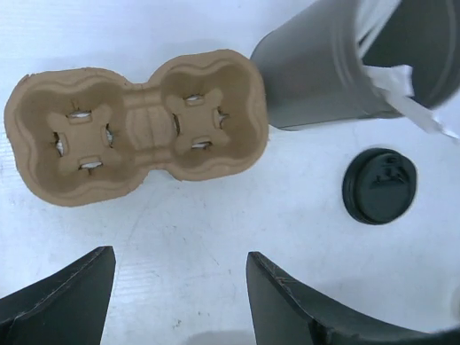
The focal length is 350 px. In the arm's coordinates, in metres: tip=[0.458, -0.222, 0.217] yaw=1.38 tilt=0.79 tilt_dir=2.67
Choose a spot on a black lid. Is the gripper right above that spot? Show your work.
Black lid: at (380, 179)
Going straight down, the gripper lands at: (133, 208)
Gap right in the picture ≈ 0.275 m
Gap up in the picture ≈ 0.029 m
Picture right, in the arm's axes = (cos(yaw), sin(yaw)) = (cos(1.38), sin(1.38)) = (0.190, 0.982)
Picture up, in the arm's axes = (-sin(yaw), cos(yaw)) = (-0.982, 0.190)
Move = gap right × picture right + gap up × picture up = 0.275 × (0.190, 0.982) + 0.029 × (-0.982, 0.190) = (0.024, 0.276) m
New position = tip + move = (0.458, -0.222) + (0.024, 0.276) = (0.482, 0.054) m
Length of the move = √(0.024² + 0.276²) = 0.277 m
Lined up (within 0.02 m)? 0.277 ≥ 0.02, so no
